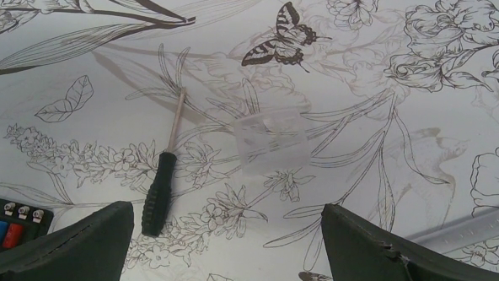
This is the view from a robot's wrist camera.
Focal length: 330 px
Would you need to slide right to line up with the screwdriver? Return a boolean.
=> false
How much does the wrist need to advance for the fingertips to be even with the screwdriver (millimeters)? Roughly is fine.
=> 80
